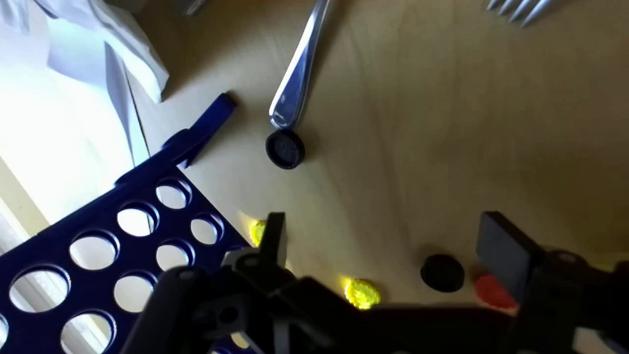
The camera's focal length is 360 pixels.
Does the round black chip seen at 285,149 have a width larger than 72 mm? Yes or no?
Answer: No
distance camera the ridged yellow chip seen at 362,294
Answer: Maybe 32.1 cm.
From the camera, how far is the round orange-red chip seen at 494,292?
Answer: 25.5 cm, roughly.
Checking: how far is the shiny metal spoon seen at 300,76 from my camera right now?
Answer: The shiny metal spoon seen at 300,76 sits about 23.8 cm away.
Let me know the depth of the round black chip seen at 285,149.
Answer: Its depth is about 27.3 cm.
